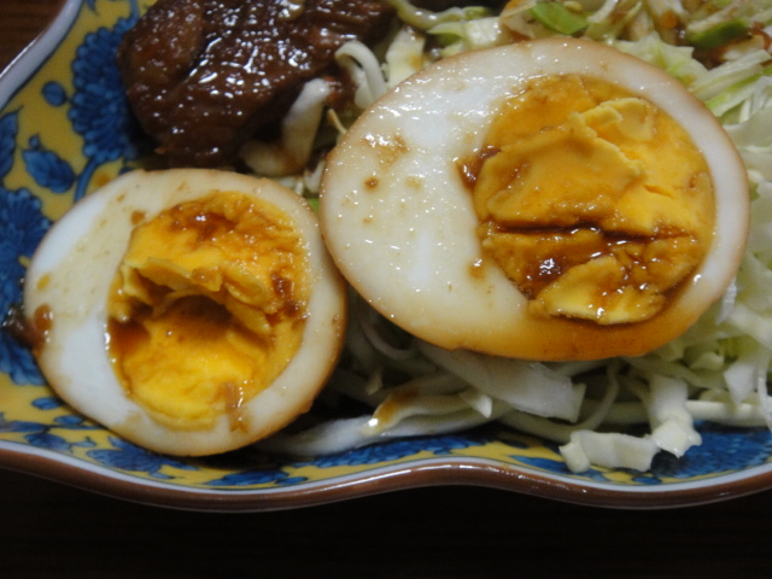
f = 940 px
### does the halved boiled egg at pixel (537, 202) exceed 0.22 meters in distance from the camera
no

### How far back from the lens is the egg yolk at pixel (591, 200)? Round it.
around 0.12 meters

### Has the egg white at pixel (436, 212) got more than 0.2 meters of space between it and the camera?
no

### what's the real distance the egg white at pixel (436, 212) to the egg yolk at pixel (591, 200)
Round it.
around 0.02 meters

### What distance separates pixel (600, 328) from the camera? Round it.
around 0.12 meters

### what depth is pixel (223, 279) at
Round it.
around 0.13 meters

### How far off is pixel (223, 279) from pixel (600, 328)? Round it.
around 0.05 meters

### What's the camera depth reading for pixel (548, 481)? Round it.
around 0.11 meters

